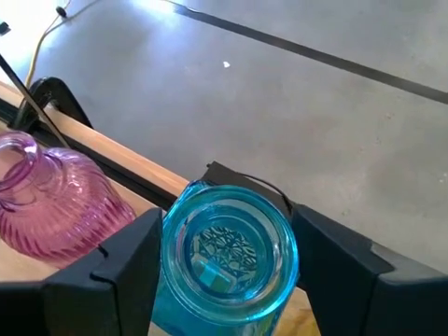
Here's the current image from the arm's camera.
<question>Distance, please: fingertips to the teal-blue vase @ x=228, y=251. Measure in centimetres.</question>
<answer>1 centimeter.</answer>
